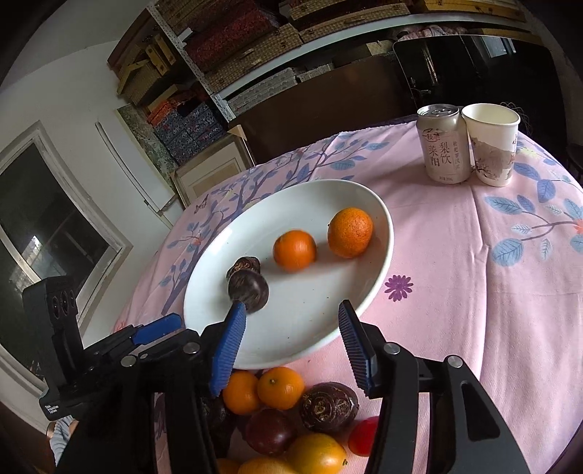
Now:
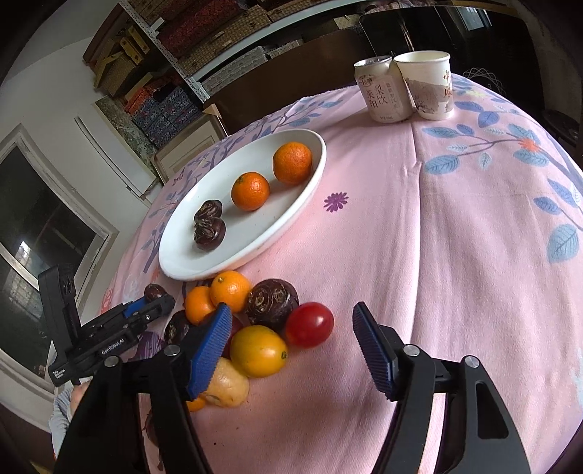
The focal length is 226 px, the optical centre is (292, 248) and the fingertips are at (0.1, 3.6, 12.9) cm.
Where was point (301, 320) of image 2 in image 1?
[365, 434]
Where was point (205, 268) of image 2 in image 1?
[246, 343]
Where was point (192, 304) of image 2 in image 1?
[232, 394]
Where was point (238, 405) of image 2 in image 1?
out of view
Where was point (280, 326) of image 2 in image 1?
[340, 434]
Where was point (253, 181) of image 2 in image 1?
[300, 242]
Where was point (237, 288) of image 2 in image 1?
[291, 388]
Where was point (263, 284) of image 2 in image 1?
[323, 390]
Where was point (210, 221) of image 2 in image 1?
[248, 284]
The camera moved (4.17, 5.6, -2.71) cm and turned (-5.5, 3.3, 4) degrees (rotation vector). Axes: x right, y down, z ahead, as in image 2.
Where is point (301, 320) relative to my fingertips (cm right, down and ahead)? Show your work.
In image 1: (365, 434)
Lens distortion: too large to triangulate
Estimated depth ≈ 13.1 cm
Right of the camera = (x − centre x) × depth ÷ focal length = (301 − 292) × 13.1 ÷ 226 = 0.5 cm
Down from the camera = (y − centre y) × depth ÷ focal length = (320 − 248) × 13.1 ÷ 226 = 4.2 cm
From the fingertips = (right, down, depth) − fingertips = (0.5, 4.2, 13.1) − (0.1, 3.6, 12.9) = (0.4, 0.6, 0.2) cm
Is that point where the fingertips would close? yes
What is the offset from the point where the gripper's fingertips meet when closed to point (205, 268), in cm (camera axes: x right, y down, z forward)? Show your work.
In image 1: (246, 343)
Lens distortion: too large to triangulate
Estimated depth ≈ 23.5 cm
Right of the camera ≈ -9.7 cm
Down from the camera ≈ 2.1 cm
From the fingertips = (right, down, depth) − fingertips = (-9.7, 2.1, 23.5) − (0.1, 3.6, 12.9) = (-9.8, -1.5, 10.6) cm
Is that point where the fingertips would close? no
